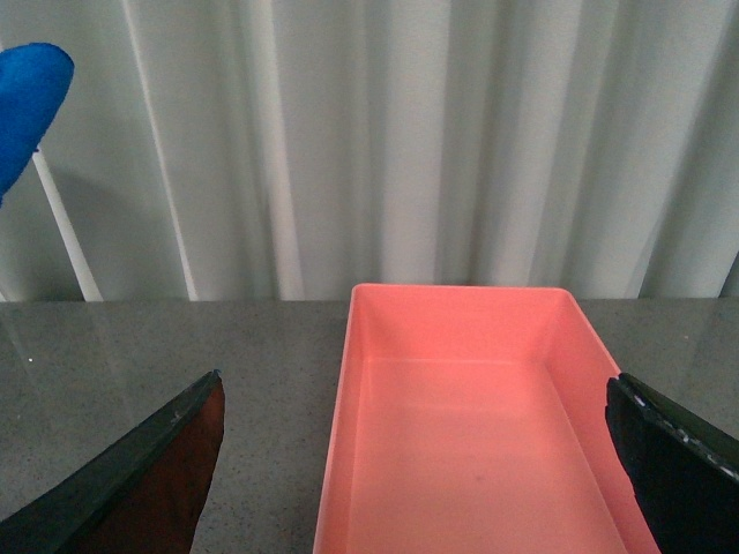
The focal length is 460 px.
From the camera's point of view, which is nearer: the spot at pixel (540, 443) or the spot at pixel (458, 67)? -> the spot at pixel (540, 443)
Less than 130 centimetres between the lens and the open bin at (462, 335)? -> yes
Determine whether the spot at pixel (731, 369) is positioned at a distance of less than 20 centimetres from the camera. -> no
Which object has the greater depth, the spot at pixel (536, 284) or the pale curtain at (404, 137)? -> the spot at pixel (536, 284)
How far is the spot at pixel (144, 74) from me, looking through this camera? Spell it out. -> fifty-two centimetres
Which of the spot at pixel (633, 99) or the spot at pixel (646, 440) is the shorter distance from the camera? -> the spot at pixel (646, 440)
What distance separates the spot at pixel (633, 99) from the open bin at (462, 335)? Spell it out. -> thirty-seven centimetres
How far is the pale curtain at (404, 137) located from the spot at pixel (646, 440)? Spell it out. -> fifty-three centimetres
